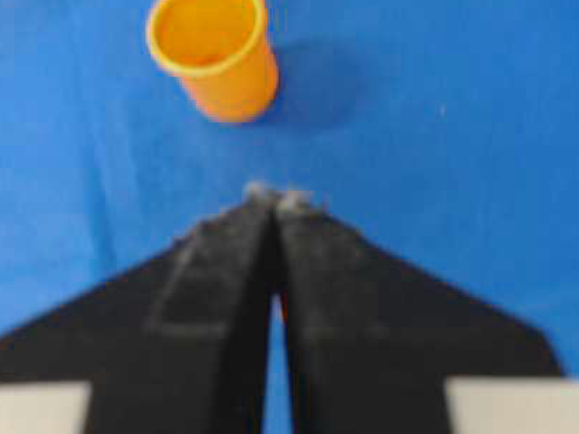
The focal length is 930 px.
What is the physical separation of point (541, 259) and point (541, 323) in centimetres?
3.1

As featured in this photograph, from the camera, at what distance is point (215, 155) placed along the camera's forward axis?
488 millimetres

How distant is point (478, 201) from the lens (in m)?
0.45

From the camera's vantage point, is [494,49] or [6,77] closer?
[494,49]

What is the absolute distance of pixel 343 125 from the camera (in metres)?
0.48

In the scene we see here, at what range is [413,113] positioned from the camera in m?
0.47

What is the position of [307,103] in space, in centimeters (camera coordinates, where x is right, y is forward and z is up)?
(1.0, 49.0, 6.1)

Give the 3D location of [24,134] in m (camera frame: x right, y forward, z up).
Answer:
(-0.149, 0.519, 0.046)

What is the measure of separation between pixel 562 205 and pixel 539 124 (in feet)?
0.15

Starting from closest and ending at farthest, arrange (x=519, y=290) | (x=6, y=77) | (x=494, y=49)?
1. (x=519, y=290)
2. (x=494, y=49)
3. (x=6, y=77)

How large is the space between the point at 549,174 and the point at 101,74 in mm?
253

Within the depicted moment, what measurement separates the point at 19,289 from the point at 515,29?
0.29m

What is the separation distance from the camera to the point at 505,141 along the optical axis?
457mm

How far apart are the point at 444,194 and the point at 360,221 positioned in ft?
0.14

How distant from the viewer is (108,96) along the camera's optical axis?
0.52 m

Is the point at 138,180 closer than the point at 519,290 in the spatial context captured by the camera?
No

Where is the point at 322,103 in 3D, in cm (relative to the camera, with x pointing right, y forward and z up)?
(1.7, 48.8, 6.0)

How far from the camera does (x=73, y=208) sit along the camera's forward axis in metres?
0.49

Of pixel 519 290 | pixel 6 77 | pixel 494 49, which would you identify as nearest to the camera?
pixel 519 290

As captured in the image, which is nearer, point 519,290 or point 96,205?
point 519,290

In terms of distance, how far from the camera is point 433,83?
18.89 inches

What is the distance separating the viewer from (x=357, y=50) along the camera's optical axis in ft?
1.63

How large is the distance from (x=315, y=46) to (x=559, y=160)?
146 mm
